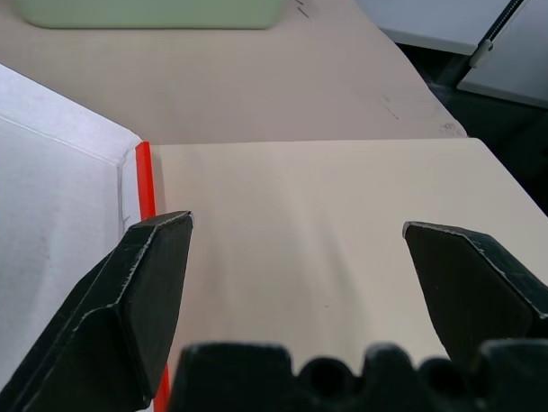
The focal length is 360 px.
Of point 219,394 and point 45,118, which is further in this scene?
point 45,118

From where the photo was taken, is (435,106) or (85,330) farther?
(435,106)

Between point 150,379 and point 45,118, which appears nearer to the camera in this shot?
point 150,379

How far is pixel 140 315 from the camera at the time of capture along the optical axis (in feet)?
0.206

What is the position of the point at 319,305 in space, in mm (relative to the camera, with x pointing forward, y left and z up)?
(178, -23, -50)

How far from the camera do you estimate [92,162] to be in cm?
19.3

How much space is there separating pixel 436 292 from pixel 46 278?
147 mm

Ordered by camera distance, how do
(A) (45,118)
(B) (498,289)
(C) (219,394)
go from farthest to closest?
(A) (45,118)
(B) (498,289)
(C) (219,394)

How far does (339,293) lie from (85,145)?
0.158 metres

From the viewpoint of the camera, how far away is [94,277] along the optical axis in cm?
6.3

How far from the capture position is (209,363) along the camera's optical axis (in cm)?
4.8

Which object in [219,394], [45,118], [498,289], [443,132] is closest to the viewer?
[219,394]

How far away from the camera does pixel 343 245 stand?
0.682 feet

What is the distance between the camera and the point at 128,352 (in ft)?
0.199

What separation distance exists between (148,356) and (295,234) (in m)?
0.144

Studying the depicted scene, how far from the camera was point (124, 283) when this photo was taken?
6.1 centimetres

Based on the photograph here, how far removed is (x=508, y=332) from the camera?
6.2cm

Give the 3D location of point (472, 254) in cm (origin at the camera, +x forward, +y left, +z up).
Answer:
(7.0, -4.0, -1.0)

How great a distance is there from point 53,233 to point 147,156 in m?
0.062

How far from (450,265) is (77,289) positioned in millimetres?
75

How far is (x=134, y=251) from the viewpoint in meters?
0.068

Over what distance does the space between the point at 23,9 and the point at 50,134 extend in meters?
0.133

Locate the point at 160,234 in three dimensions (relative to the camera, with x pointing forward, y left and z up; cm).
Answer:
(7.5, 2.4, -0.6)
